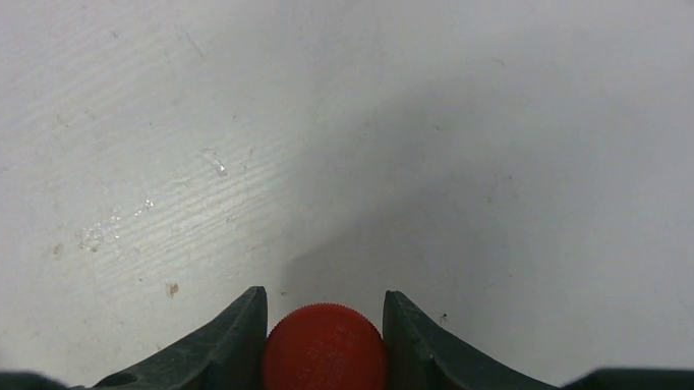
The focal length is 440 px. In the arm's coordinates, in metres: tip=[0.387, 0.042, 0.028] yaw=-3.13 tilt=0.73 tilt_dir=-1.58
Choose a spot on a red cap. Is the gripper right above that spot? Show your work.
Red cap: pixel (323, 358)
Where the gripper would land: (324, 297)
Gap right in the image ≈ 0.000 m
Gap up in the image ≈ -0.011 m
Image right, in the arm's axes = (cos(yaw), sin(yaw)) = (cos(-3.13), sin(-3.13)) = (-1.000, -0.012)
Image up, in the arm's axes = (-sin(yaw), cos(yaw)) = (0.012, -1.000)
Move = gap right × image right + gap up × image up = 0.000 × (-1.000, -0.012) + (-0.011) × (0.012, -1.000) = (0.000, 0.011) m
Goal = tip + move = (0.387, 0.042) + (0.000, 0.011) = (0.387, 0.053) m
Distance to move = √(0.000² + 0.011²) = 0.011 m
Lined up (within 0.02 m)? 0.011 < 0.02, so yes
